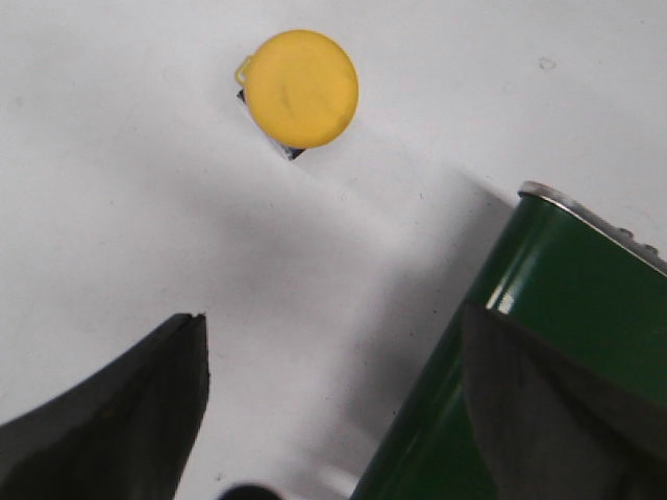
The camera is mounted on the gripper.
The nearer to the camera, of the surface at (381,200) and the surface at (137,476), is the surface at (137,476).
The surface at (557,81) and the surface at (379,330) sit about 15.6cm from each other.
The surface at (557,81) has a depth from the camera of 26.4cm.
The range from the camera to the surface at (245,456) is 25.4cm.
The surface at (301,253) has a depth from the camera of 24.9cm.
